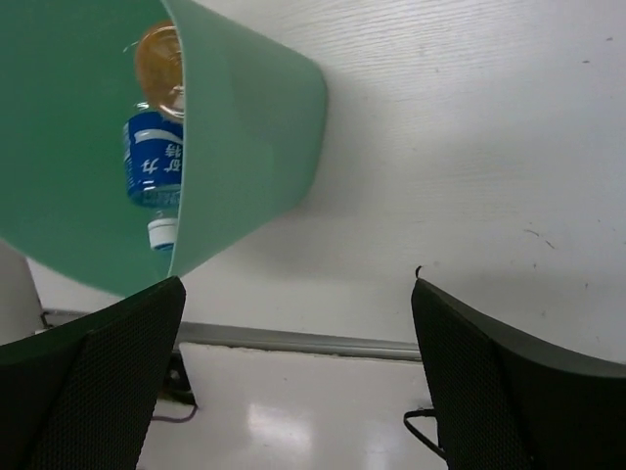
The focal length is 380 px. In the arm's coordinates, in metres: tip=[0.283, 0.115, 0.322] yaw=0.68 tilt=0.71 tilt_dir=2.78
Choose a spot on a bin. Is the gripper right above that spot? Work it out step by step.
Bin: pixel (254, 127)
Where the gripper would land: (419, 183)
Gap right in the picture ≈ -0.099 m
Gap up in the picture ≈ 0.057 m
Picture right, in the arm's axes = (cos(yaw), sin(yaw)) = (cos(0.68), sin(0.68)) = (0.778, 0.629)
Picture up, in the arm's axes = (-sin(yaw), cos(yaw)) = (-0.629, 0.778)
Move = gap right · picture right + gap up · picture up = -0.099 · (0.778, 0.629) + 0.057 · (-0.629, 0.778) = (-0.113, -0.018) m
New position = tip + move = (0.283, 0.115) + (-0.113, -0.018) = (0.170, 0.097) m
Distance to move = √((-0.113)² + (-0.018)²) = 0.114 m
Lined up (within 0.02 m)? 0.114 ≥ 0.02, so no
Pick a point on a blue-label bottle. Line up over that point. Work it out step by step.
Blue-label bottle: pixel (152, 166)
Where the gripper would land: (419, 183)
Gap right in the picture ≈ -0.171 m
Gap up in the picture ≈ 0.028 m
Picture right, in the arm's axes = (cos(yaw), sin(yaw)) = (cos(0.68), sin(0.68)) = (0.778, 0.629)
Picture up, in the arm's axes = (-sin(yaw), cos(yaw)) = (-0.629, 0.778)
Move = gap right · picture right + gap up · picture up = -0.171 · (0.778, 0.629) + 0.028 · (-0.629, 0.778) = (-0.151, -0.086) m
New position = tip + move = (0.283, 0.115) + (-0.151, -0.086) = (0.132, 0.029) m
Distance to move = √((-0.151)² + (-0.086)²) = 0.174 m
Already lined up (within 0.02 m)? 0.174 ≥ 0.02, so no
